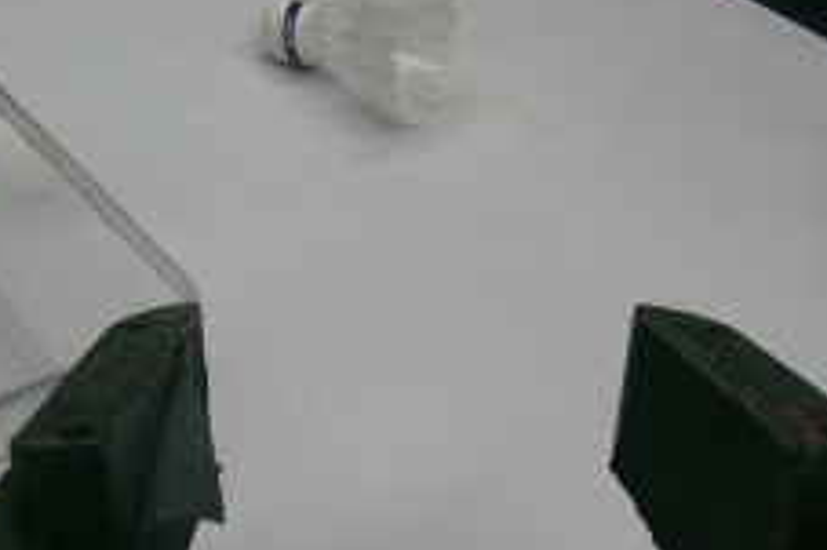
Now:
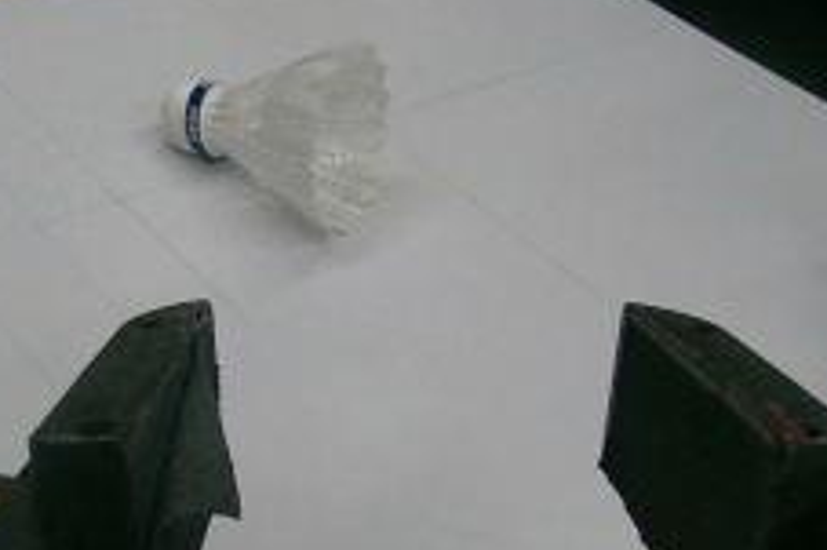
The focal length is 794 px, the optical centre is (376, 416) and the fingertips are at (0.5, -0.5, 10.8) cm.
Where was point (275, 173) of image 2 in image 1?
[360, 71]
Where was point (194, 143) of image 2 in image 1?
[290, 52]
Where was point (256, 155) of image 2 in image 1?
[342, 63]
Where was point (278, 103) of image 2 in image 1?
[366, 7]
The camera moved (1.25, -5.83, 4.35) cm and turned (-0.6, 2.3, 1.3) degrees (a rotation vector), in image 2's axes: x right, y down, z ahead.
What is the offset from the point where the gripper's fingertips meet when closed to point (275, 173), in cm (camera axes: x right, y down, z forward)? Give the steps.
Same point in image 1: (360, 71)
Lens distortion: small
Without the rotation = (360, 71) rotated by (0.6, -2.3, -1.3) degrees = (320, 61)
Parallax in y = 61 - 173 = -112 px
Pixels from centre = 61 - 416 = -355 px
Depth = (focal length × move down - pixels from centre × move ahead) / parallax = (794 × (-5.83) - (-355) × 4.35) / (-112) = (-4629.02 - (-1544.25)) / (-112) = -3084.77 / (-112) = 27.5 cm
Right of the camera = (x - centre x) × depth / focal length = (275 - 376) × 27.5 / 794 = -3.5 cm
Down from the camera = (y - centre y) × depth / focal length = (173 - 416) × 27.5 / 794 = -8.4 cm
Offset = (right, down, depth) - fingertips = (-3.5, -8.4, 27.5) - (0.5, -0.5, 10.8) = (-4.0, -7.9, 16.7) cm
Would the fingertips close on that exact spot? no
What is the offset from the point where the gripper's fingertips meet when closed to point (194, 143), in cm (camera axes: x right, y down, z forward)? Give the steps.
Same point in image 1: (290, 52)
Lens distortion: small
Without the rotation = (290, 52) rotated by (0.6, -2.3, -1.3) degrees = (249, 42)
Parallax in y = 42 - 143 = -101 px
Pixels from centre = 42 - 416 = -374 px
Depth = (focal length × move down - pixels from centre × move ahead) / parallax = (794 × (-5.83) - (-374) × 4.35) / (-101) = (-4629.02 - (-1626.9)) / (-101) = -3002.12 / (-101) = 29.7 cm
Right of the camera = (x - centre x) × depth / focal length = (194 - 376) × 29.7 / 794 = -6.8 cm
Down from the camera = (y - centre y) × depth / focal length = (143 - 416) × 29.7 / 794 = -10.2 cm
Offset = (right, down, depth) - fingertips = (-6.8, -10.2, 29.7) - (0.5, -0.5, 10.8) = (-7.3, -9.7, 18.9) cm
Would the fingertips close on that exact spot? no
